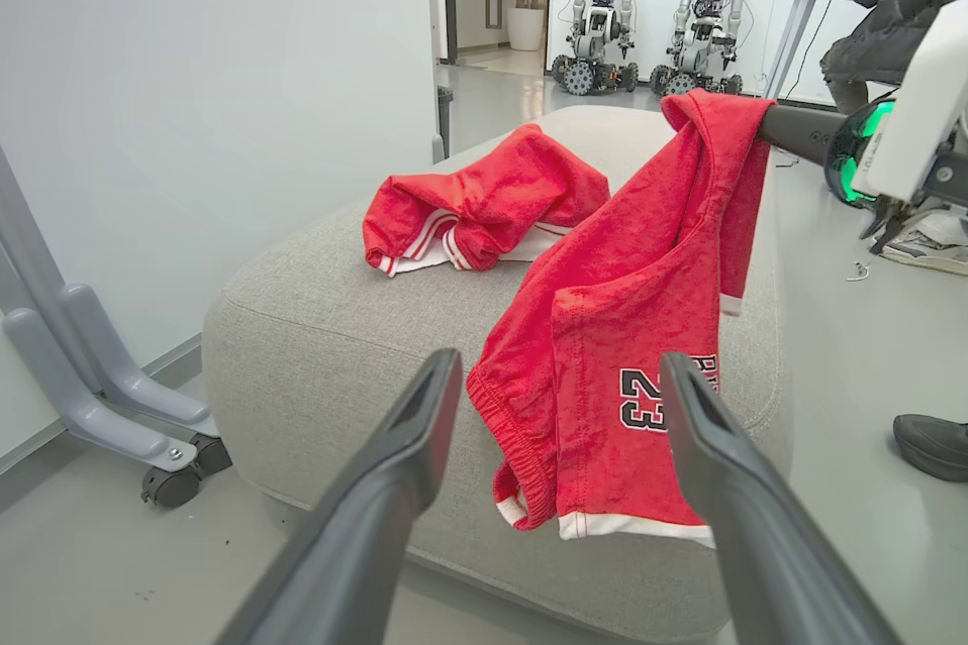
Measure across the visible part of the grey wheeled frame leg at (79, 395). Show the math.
True span ≈ 28.2 cm
Edges: (7, 334), (193, 493)
Apparent span = √((193 - 7)² + (493 - 334)²) = 245 px
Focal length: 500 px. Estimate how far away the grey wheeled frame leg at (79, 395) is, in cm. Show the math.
Distance = focal length · true span / apparent span = 500 · 28.2 / 245 = 57.6 cm
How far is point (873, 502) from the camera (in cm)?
71.5
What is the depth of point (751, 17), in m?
3.412
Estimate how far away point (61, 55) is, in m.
0.529
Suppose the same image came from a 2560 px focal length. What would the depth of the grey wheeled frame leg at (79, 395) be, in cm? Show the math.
Distance = focal length · true span / apparent span = 2560 · 28.2 / 245 = 294.7 cm
